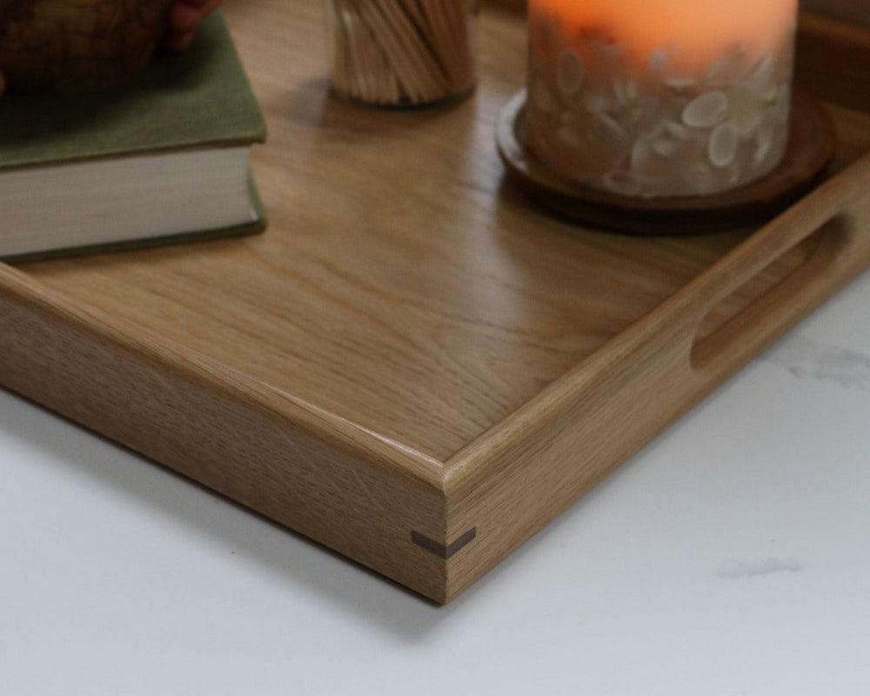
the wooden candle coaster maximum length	11.3 cm.
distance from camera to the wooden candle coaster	76.3 cm.
